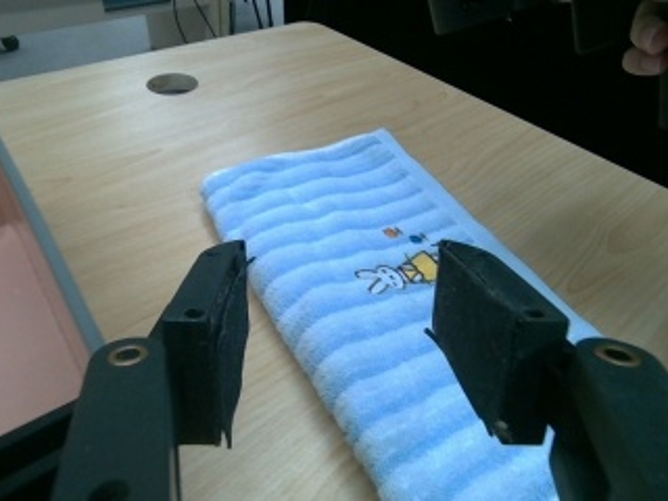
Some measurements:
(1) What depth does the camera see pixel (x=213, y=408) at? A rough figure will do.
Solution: 7 centimetres
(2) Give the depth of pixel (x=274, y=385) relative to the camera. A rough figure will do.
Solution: 22 centimetres
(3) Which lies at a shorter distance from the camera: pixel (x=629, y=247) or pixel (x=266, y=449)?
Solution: Pixel (x=266, y=449)
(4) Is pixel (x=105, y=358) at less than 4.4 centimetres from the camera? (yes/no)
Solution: No
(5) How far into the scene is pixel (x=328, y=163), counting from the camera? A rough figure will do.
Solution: 33 centimetres
